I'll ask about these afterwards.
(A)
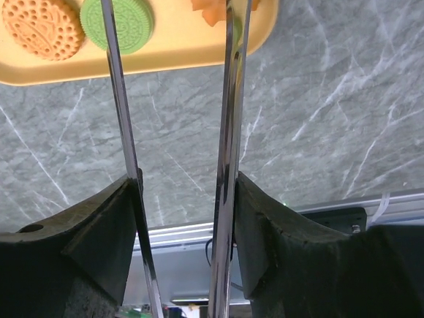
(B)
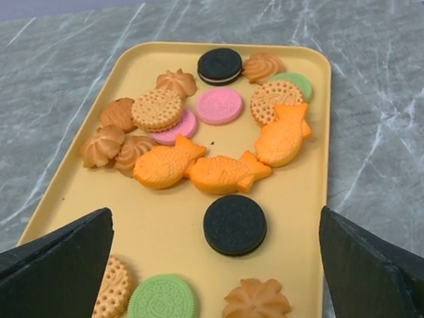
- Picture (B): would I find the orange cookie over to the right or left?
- right
